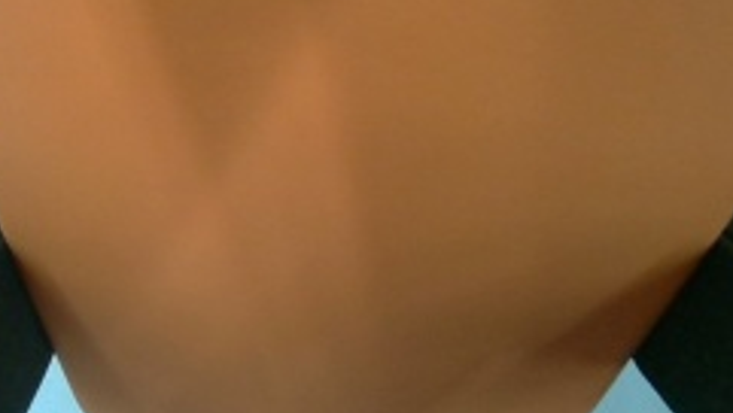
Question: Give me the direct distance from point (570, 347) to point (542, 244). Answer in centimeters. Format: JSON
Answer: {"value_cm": 2.0}

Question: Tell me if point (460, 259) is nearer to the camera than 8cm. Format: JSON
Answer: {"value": true}

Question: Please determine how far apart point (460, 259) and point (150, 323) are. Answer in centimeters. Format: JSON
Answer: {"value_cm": 3.4}

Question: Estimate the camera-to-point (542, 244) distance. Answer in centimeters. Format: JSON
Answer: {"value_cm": 6.6}

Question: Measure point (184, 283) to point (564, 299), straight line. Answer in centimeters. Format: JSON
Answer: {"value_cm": 3.9}

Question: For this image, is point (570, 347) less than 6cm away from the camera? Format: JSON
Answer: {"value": false}

